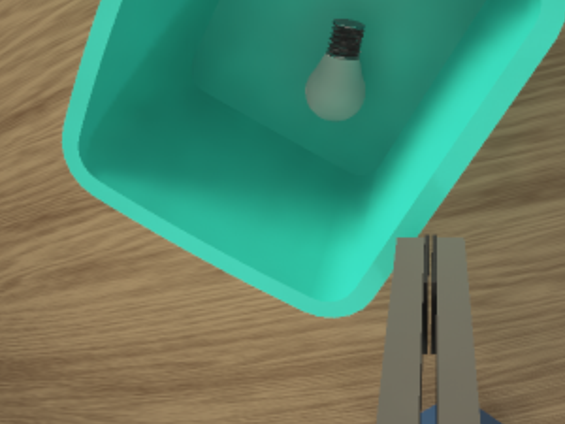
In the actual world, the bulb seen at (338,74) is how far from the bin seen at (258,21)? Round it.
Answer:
It comes to 0.04 meters.
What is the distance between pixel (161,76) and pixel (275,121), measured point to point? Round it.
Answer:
I'd say 0.05 meters.
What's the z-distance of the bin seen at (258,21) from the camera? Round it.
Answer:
I'd estimate 0.20 meters.
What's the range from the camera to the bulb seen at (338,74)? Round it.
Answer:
It's 0.18 meters away.
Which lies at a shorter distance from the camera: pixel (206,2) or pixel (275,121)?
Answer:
Pixel (206,2) is nearer the lens.
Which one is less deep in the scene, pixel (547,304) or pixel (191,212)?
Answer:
Pixel (191,212) is nearer the lens.
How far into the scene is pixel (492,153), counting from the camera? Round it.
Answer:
Looks like 0.20 meters.
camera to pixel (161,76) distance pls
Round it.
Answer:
Approximately 0.19 meters.
